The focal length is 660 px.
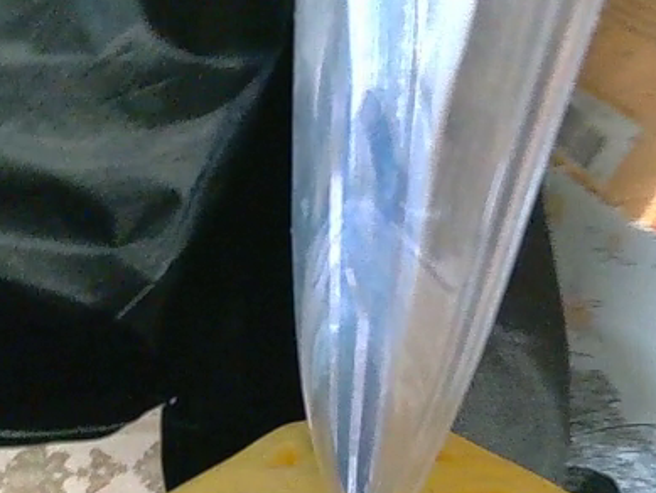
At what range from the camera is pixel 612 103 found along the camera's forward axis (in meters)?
0.297

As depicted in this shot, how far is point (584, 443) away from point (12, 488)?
1.865 feet

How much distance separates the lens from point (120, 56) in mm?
241

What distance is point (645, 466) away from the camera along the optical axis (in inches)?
11.67

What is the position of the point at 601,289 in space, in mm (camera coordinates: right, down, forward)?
(134, 21, 320)

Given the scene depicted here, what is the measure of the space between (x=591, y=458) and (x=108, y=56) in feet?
0.923

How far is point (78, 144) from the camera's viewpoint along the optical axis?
24.9 centimetres

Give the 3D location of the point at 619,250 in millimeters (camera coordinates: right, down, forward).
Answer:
(141, 2, 313)

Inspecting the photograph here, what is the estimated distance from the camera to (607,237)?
0.319 m

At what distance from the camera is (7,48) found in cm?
23.0

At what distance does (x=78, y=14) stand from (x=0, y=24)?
0.085 ft

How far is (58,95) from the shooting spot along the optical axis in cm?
24.1

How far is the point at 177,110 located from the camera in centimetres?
25.7

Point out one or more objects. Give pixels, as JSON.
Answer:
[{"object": "pouch", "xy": [442, 108]}]

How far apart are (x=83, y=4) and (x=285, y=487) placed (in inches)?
8.20
